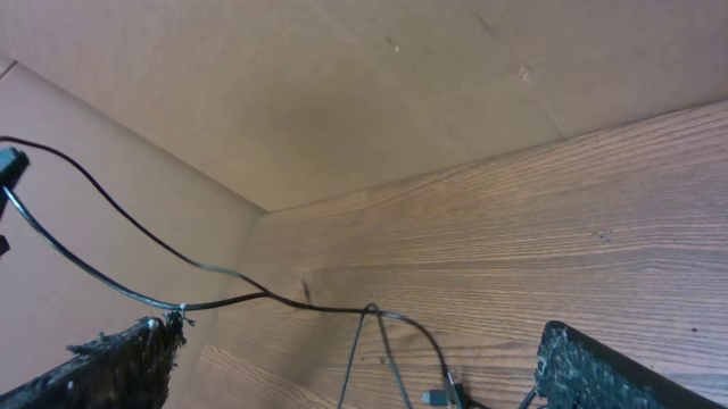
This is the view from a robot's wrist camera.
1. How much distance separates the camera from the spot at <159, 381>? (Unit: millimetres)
88
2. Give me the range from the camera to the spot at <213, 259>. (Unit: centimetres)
104
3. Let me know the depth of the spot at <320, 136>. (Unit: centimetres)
65
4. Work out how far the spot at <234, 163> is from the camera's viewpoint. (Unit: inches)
35
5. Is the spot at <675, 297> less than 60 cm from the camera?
Yes
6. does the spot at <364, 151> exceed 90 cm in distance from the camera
No
